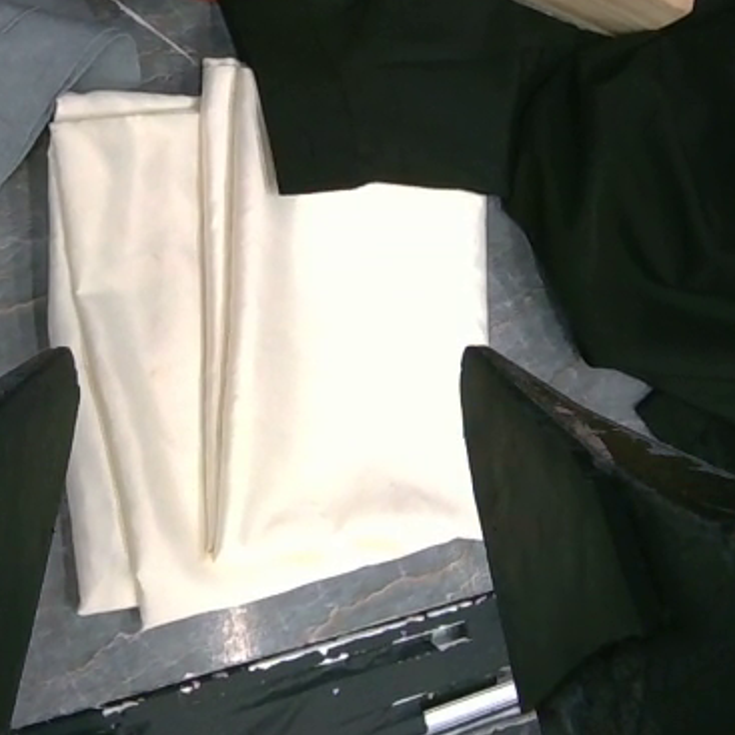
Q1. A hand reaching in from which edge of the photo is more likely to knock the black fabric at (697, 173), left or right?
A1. right

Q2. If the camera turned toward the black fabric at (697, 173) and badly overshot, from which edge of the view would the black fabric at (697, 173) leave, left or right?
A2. left

